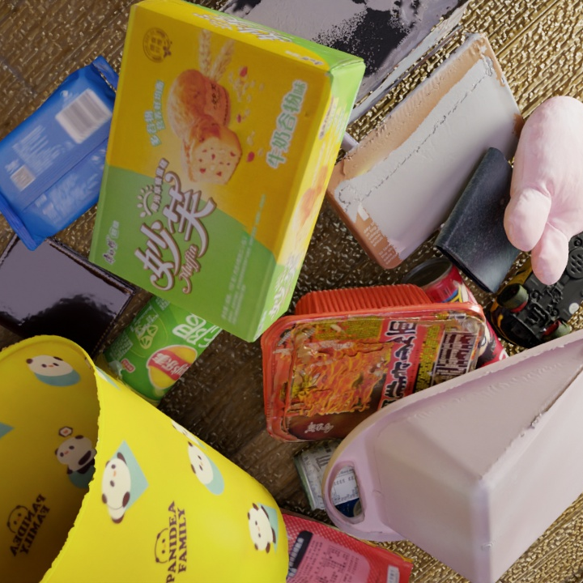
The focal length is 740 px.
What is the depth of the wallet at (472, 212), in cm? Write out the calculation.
Opposite edges: (509, 163), (452, 263)
True span ≈ 10.3 cm
Apparent span = √((509 - 452)² + (263 - 163)²) = 115 px
Distance from the camera = focal length × true span / apparent span = 740 × 10.3 / 115 = 66.3 cm
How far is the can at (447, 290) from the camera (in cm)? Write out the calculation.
Opposite edges: (420, 263), (503, 359)
True span ≈ 12.0 cm
Apparent span = √((503 - 420)² + (359 - 263)²) = 127 px
Distance from the camera = focal length × true span / apparent span = 740 × 12.0 / 127 = 69.9 cm
